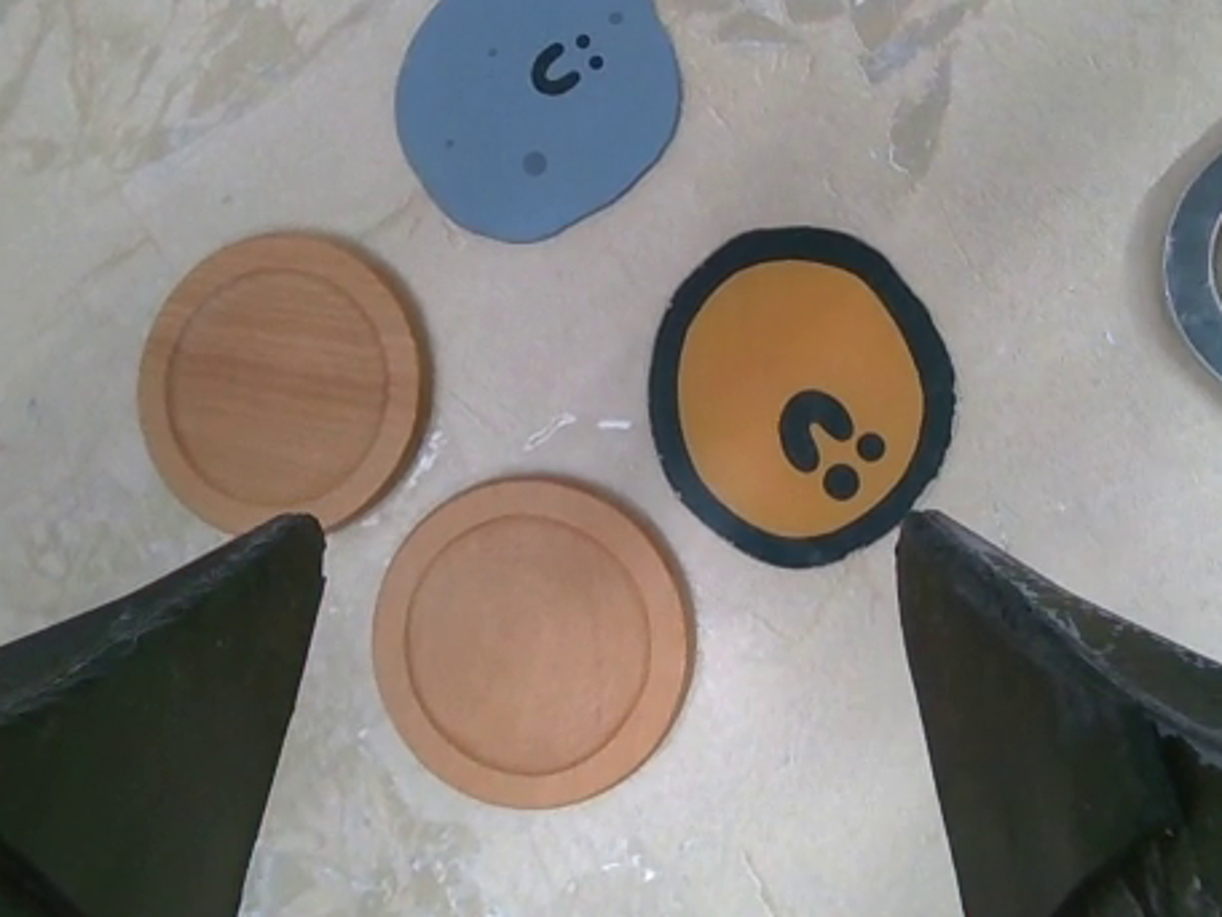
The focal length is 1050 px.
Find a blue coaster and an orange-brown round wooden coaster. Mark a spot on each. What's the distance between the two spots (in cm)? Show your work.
Blue coaster: pixel (539, 73), depth ≈ 30.1 cm
Orange-brown round wooden coaster: pixel (534, 628), depth ≈ 28.7 cm
Offset across the image ≈ 15.7 cm
Depth offset = 30.1 - 28.7 = 1.4 cm
Total distance = sqrt(offset across the image^2 + depth offset^2) = sqrt(15.7^2 + 1.4^2) = 15.8 cm
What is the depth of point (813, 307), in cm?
28.6
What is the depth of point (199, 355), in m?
0.31
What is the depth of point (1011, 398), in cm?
27.7
